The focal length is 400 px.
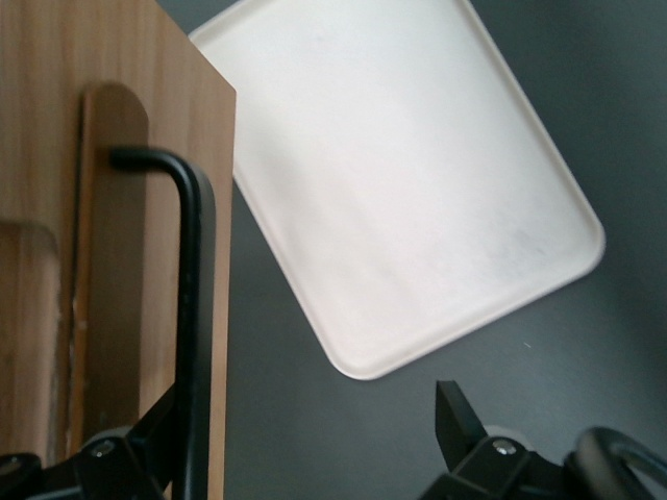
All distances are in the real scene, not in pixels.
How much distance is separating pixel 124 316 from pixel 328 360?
0.275 meters

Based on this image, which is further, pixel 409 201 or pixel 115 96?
pixel 409 201

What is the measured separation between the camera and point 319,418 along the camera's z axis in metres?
0.397

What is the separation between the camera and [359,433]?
15.39 inches

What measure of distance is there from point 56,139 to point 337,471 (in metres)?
0.382

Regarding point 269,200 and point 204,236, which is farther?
point 269,200

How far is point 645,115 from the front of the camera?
356 millimetres

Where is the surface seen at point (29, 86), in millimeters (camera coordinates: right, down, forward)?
(-86, -46, 111)

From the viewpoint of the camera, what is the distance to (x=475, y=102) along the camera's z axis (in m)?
0.375

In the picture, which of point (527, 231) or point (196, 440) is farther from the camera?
point (527, 231)

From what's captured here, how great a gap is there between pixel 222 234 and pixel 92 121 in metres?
0.090

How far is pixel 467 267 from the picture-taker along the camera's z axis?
376 millimetres

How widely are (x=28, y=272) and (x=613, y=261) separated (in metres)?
0.417

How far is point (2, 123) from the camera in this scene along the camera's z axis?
10.4 centimetres

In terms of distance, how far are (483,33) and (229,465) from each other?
0.493 metres

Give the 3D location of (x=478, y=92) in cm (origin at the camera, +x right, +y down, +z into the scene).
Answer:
(13.2, -14.9, 37.5)

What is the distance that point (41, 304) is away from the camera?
115 millimetres

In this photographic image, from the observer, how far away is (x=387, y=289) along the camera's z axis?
38.6 cm

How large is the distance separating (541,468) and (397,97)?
0.352 metres

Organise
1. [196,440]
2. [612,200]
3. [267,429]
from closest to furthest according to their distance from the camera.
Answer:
[196,440] → [612,200] → [267,429]

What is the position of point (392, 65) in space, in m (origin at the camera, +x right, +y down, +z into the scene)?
(0.052, -0.179, 0.386)

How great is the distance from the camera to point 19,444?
110mm

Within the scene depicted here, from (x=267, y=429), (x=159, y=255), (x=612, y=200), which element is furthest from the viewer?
(x=267, y=429)
